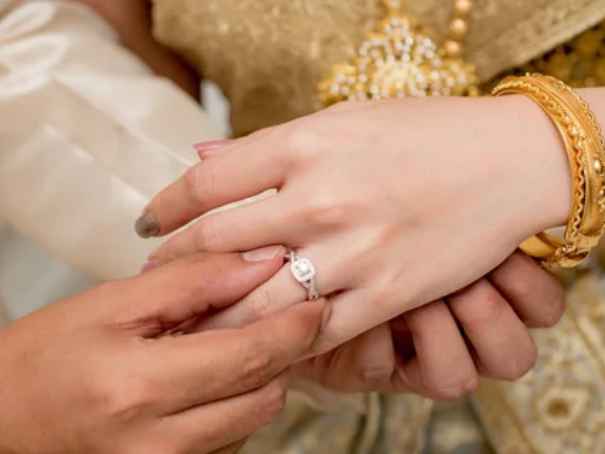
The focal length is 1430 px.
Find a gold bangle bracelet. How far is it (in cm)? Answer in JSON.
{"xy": [581, 169], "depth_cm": 49.4}
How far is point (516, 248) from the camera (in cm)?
52.4
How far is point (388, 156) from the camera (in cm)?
49.5
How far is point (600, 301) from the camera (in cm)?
61.1
